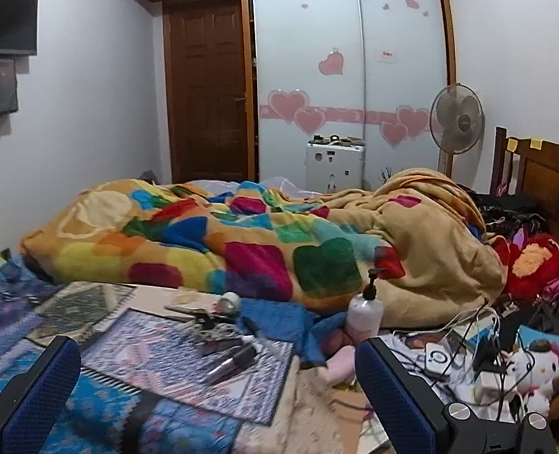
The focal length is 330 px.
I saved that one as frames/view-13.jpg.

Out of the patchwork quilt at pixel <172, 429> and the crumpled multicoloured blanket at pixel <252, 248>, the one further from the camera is the crumpled multicoloured blanket.
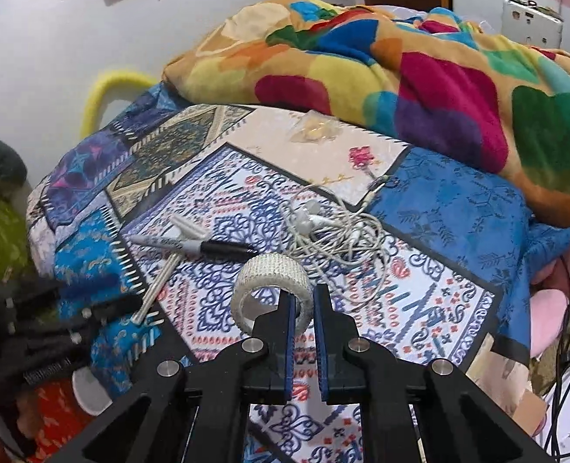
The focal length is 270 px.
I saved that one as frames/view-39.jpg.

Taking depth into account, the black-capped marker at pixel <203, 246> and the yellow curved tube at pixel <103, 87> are 1.2 metres apart.
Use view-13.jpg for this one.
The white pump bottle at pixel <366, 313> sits 0.6 metres from the camera.
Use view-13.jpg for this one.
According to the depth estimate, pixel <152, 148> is 2.8 metres from the camera.
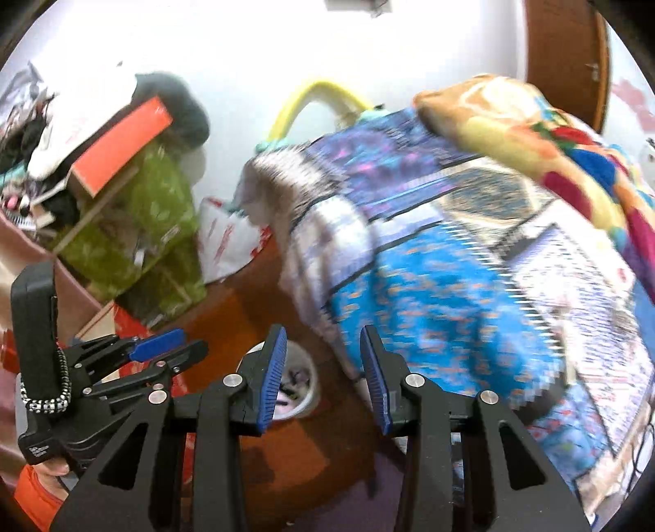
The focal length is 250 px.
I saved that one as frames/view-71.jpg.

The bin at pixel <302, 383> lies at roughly 0.6 metres from the camera.
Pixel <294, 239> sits 0.4 metres from the camera.
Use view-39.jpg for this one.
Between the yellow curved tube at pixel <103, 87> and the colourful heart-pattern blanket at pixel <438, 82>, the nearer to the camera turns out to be the colourful heart-pattern blanket.
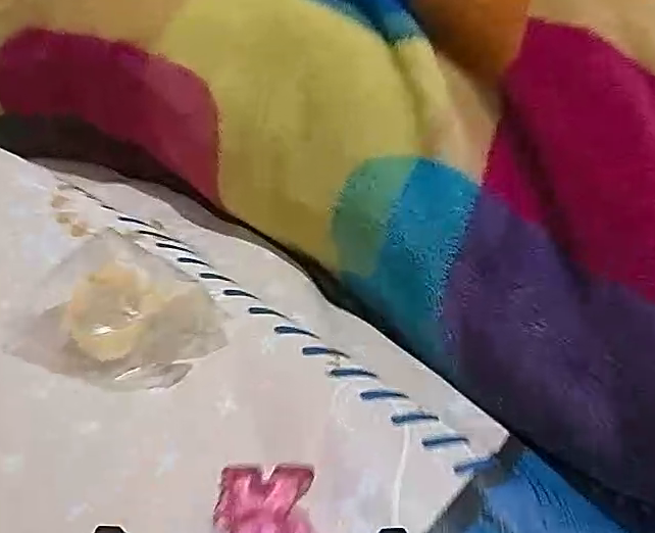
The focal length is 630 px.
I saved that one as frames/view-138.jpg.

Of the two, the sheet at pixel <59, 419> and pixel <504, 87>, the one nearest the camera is the sheet at pixel <59, 419>.
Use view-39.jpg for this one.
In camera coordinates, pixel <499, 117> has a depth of 0.2 metres.
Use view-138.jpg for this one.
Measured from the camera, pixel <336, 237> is 0.2 metres away.
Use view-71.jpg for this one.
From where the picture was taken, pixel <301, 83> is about 0.9 metres away.
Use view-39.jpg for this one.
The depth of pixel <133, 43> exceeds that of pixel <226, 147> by 0.6 metres.
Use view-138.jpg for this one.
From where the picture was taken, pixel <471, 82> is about 0.2 metres away.
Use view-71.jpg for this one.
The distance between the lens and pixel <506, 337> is 0.2 metres.
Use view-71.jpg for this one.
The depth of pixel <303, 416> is 0.6 metres.
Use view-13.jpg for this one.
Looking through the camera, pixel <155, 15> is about 2.5 metres away.
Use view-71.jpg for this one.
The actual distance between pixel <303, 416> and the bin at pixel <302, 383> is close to 0.1 metres.
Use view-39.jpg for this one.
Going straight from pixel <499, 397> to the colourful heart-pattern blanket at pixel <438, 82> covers 0.3 metres.
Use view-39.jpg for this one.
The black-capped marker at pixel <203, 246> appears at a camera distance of 0.2 metres.
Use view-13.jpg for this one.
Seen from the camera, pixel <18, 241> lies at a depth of 1.3 metres.
